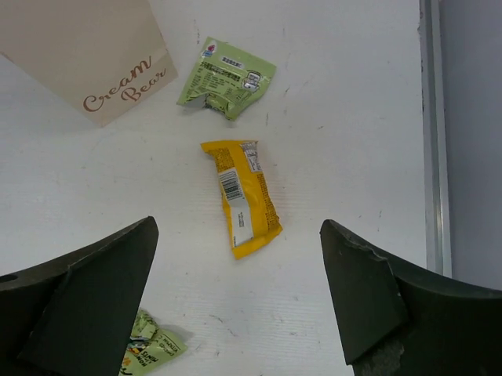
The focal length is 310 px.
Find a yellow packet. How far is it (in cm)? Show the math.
Location: (253, 223)
Endpoints: (228, 140), (259, 247)
Size in the image = √((259 - 228)² + (247 - 140)²) = 111 px
Physical size ≈ 12.2 cm
Depth = focal length × physical size / size in the image = 310 × 12.2 / 111 = 34.1 cm
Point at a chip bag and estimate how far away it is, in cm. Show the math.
Location: (229, 78)
Endpoints: (193, 69), (257, 98)
Size in the image = √((257 - 193)² + (98 - 69)²) = 70 px
Physical size ≈ 8.4 cm
Depth = focal length × physical size / size in the image = 310 × 8.4 / 70 = 37.2 cm
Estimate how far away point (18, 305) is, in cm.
6.2
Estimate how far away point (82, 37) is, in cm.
23.6
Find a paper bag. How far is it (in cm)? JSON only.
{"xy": [98, 52], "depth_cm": 25.8}
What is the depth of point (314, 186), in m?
0.353
